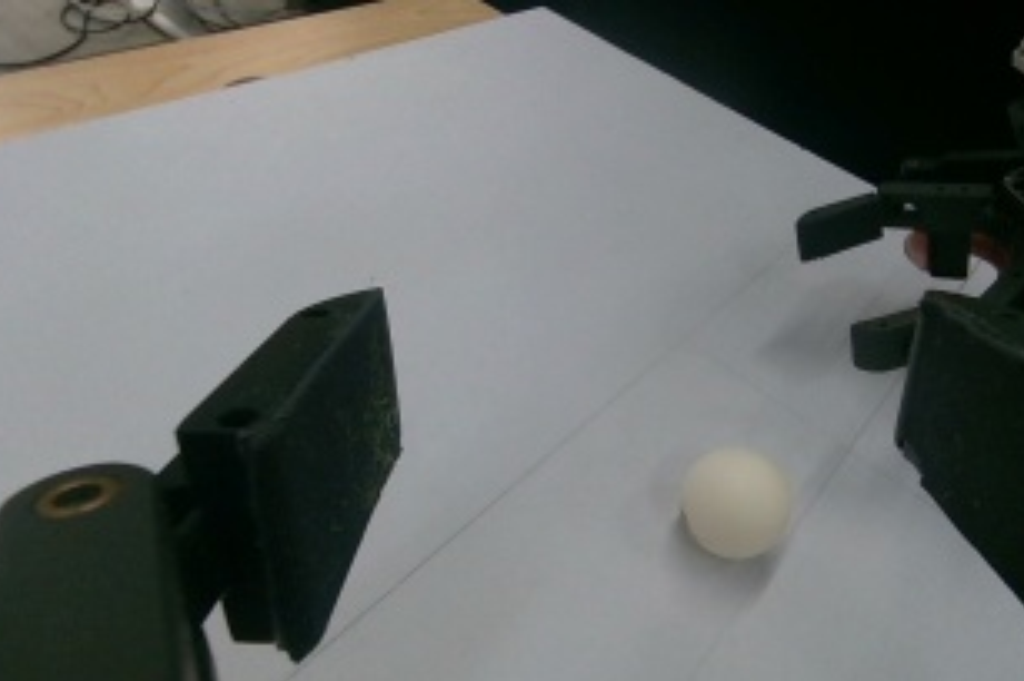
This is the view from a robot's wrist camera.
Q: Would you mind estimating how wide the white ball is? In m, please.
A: 0.04 metres
